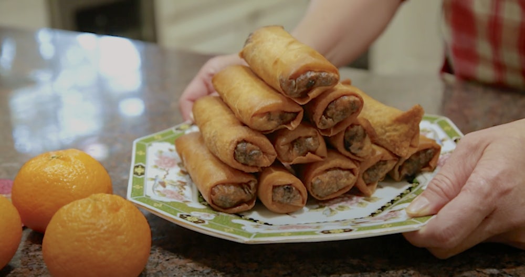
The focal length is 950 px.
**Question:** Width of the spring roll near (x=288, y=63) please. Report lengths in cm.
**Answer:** It measures about 3.9 centimetres.

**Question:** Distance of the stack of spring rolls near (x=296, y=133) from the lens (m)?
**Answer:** Maybe 0.715 metres.

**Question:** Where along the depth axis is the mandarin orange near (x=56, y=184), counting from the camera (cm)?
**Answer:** Depth: 69.8 centimetres.

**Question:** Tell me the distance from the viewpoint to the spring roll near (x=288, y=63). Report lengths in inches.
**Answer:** It's about 27.6 inches away.

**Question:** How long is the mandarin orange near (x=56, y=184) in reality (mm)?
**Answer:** Roughly 71 millimetres.

